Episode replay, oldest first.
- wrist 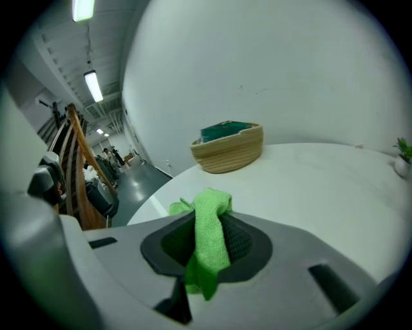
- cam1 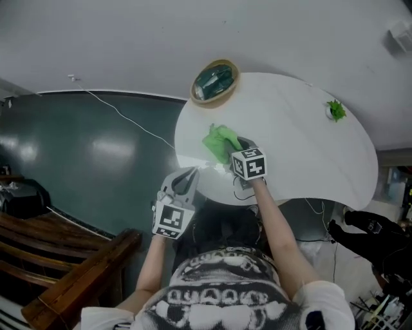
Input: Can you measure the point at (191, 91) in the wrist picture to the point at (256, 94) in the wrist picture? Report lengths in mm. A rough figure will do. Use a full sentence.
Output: The point at (191, 91) in the wrist picture and the point at (256, 94) in the wrist picture are 358 millimetres apart.
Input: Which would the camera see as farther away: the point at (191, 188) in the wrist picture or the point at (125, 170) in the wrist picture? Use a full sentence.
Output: From the camera's viewpoint, the farther of the point at (191, 188) in the wrist picture and the point at (125, 170) in the wrist picture is the point at (125, 170) in the wrist picture.
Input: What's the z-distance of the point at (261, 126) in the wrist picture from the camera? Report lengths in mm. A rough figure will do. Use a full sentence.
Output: The point at (261, 126) in the wrist picture sits 244 millimetres from the camera.
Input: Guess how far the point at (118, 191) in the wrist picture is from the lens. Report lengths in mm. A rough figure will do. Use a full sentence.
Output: Relative to the camera, the point at (118, 191) in the wrist picture sits at a depth of 1911 millimetres.
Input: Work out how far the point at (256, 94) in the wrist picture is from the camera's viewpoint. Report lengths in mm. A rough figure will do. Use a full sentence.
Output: Judging by eye, the point at (256, 94) in the wrist picture is 296 millimetres from the camera.
